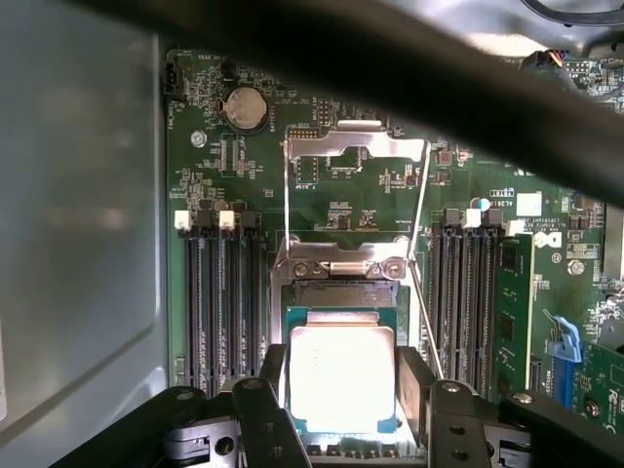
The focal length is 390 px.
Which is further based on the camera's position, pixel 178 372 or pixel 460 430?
pixel 178 372

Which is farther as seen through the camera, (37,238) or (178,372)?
(178,372)

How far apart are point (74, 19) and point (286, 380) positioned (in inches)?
5.58

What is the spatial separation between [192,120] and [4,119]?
108 millimetres

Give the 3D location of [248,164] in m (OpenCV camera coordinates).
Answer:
(-0.032, -0.037, 0.192)

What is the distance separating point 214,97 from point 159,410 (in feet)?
0.48

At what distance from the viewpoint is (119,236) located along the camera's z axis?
149 mm

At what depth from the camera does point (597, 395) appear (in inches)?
6.98

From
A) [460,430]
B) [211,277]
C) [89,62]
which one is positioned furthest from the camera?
[211,277]

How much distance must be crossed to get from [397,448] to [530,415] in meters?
0.12

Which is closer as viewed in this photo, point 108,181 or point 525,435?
point 525,435

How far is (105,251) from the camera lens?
13.9 centimetres

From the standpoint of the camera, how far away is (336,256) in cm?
19.0

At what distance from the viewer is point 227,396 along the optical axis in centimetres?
10.9

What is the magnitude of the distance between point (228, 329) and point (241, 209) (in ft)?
0.20

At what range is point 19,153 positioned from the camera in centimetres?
9.3

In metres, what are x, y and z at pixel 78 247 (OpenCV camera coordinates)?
(-0.074, 0.003, 0.121)

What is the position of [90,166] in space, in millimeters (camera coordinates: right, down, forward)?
(-74, -24, 127)

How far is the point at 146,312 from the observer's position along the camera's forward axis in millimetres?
175

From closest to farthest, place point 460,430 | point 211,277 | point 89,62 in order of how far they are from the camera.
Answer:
1. point 460,430
2. point 89,62
3. point 211,277

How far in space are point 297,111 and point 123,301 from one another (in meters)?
0.12

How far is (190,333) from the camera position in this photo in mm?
191

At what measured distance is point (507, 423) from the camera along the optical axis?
10.1 cm
